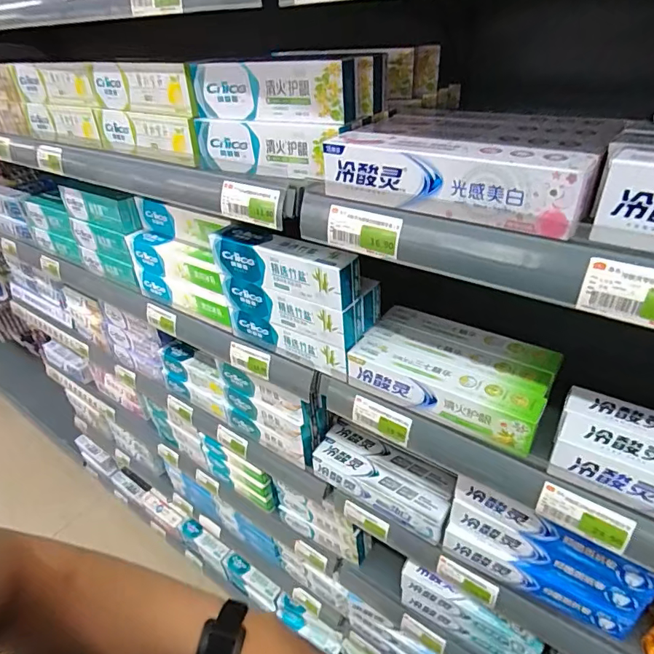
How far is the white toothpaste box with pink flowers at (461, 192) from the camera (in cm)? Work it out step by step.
Endpoints: (323, 169), (591, 195)
Physical size ≈ 23.6 cm
Size in pixels = √((591 - 323)² + (195 - 169)²) = 269 px
Focal length ≈ 450 px
Depth = focal length · physical size / size in pixels = 450 · 23.6 / 269 = 39.5 cm
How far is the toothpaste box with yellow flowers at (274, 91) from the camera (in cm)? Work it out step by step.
Endpoints: (194, 95), (355, 91)
Physical size ≈ 17.4 cm
Size in pixels = √((355 - 194)² + (95 - 91)²) = 161 px
Depth = focal length · physical size / size in pixels = 450 · 17.4 / 161 = 48.6 cm
